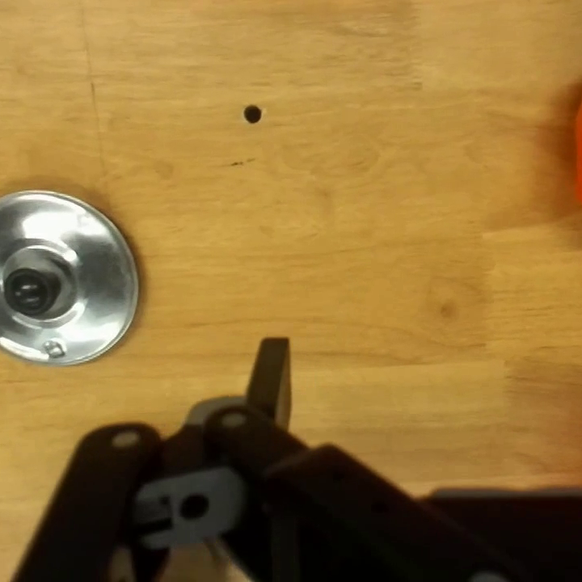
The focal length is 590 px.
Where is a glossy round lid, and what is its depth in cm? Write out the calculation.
Location: (44, 269)
Edge pixels: (46, 191), (46, 364)
Apparent size = 364 - 191 = 173 px
Physical size ≈ 9.1 cm
Depth = focal length × physical size / apparent size = 590 × 9.1 / 173 = 31.0 cm
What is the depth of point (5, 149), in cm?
30.1
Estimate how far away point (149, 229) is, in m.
0.315
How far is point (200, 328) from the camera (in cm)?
33.0
